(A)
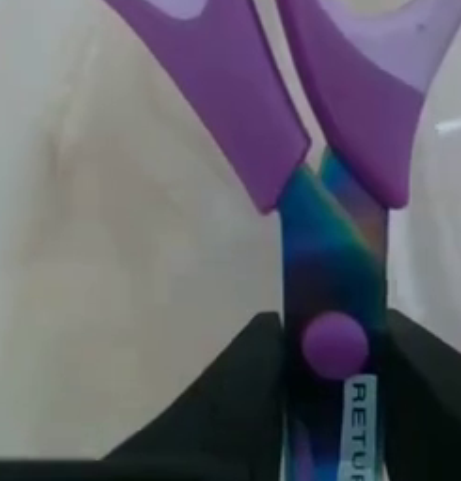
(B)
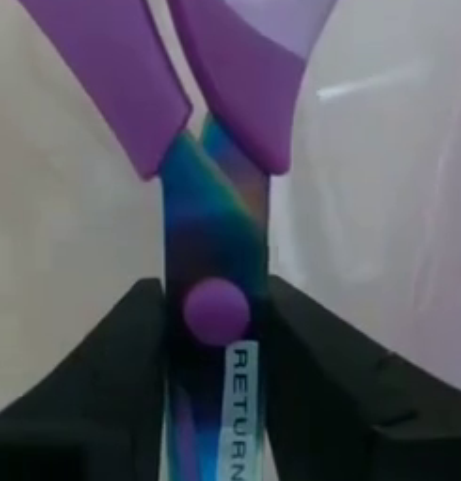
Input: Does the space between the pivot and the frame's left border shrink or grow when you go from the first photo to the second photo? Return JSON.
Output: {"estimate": "shrink"}
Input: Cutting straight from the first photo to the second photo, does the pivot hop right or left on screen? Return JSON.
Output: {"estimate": "left"}
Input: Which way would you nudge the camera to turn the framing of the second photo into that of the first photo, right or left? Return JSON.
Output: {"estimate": "left"}
